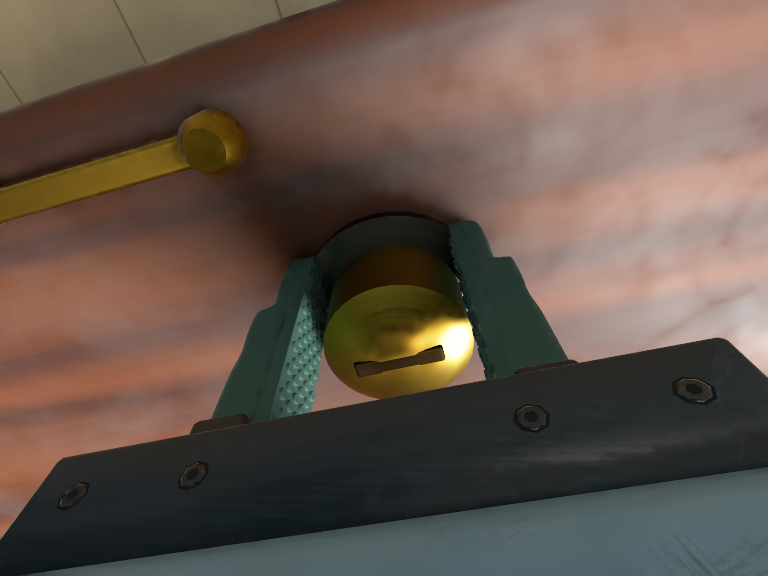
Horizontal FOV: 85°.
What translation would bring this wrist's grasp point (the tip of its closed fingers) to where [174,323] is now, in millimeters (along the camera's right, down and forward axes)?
(-84, 23, 15)

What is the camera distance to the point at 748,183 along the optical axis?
0.454 feet

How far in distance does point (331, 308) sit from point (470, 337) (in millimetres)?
45

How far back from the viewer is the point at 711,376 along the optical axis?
5.6 cm

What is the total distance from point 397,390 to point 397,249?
0.046m

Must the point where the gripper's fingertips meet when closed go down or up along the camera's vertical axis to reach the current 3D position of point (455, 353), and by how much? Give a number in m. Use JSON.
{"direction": "down", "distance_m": 0.029}

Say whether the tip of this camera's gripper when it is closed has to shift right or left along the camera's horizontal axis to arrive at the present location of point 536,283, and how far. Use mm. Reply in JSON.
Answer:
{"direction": "right", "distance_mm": 56}

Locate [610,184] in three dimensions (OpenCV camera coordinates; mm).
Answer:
(74, -34, 138)

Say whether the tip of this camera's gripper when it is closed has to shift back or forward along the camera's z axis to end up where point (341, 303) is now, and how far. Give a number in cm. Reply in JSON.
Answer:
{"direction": "back", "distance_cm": 2.5}

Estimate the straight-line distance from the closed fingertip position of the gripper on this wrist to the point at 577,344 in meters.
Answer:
0.088

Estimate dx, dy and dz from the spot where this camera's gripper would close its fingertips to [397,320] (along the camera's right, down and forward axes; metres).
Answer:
(0.003, 0.018, -0.030)

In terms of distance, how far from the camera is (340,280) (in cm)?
14.3

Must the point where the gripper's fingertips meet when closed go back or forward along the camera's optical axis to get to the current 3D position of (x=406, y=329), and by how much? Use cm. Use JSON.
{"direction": "back", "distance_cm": 2.9}

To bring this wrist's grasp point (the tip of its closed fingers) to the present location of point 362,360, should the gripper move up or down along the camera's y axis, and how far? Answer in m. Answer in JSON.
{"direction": "down", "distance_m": 0.031}

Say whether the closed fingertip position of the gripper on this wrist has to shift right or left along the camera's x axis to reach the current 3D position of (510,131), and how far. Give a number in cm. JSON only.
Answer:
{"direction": "right", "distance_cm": 3.8}

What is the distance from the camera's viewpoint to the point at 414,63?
0.119 meters

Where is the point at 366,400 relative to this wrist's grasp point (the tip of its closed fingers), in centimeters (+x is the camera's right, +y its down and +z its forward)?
(-0.9, 6.0, 3.9)

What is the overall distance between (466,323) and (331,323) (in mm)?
41

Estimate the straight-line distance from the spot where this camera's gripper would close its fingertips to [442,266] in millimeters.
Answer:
21

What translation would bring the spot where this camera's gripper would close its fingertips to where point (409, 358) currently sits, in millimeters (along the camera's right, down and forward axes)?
(7, 30, -25)
